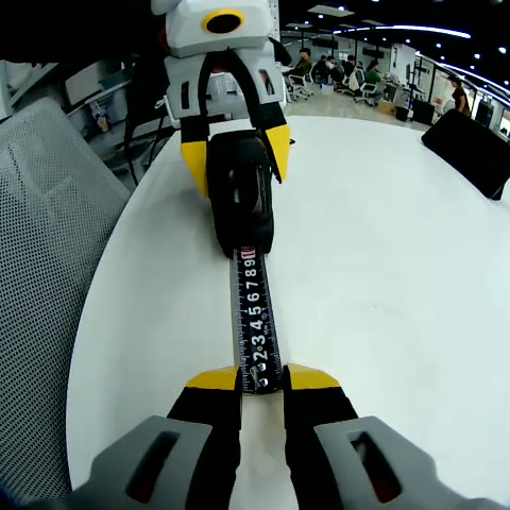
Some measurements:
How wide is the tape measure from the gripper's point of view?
About 2.5 centimeters.
